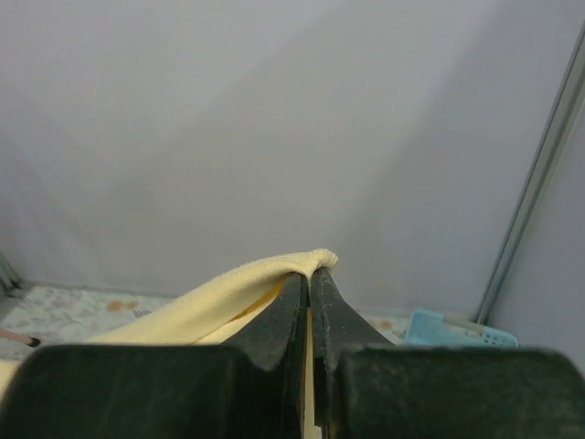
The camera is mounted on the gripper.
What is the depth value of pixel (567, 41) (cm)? About 54.9 cm.
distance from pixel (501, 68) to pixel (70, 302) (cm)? About 105.2 cm.
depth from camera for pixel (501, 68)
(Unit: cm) About 58.5 cm.
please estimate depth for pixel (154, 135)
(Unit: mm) About 753 mm.
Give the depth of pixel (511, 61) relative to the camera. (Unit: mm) About 577 mm.
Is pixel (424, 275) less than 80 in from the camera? Yep.
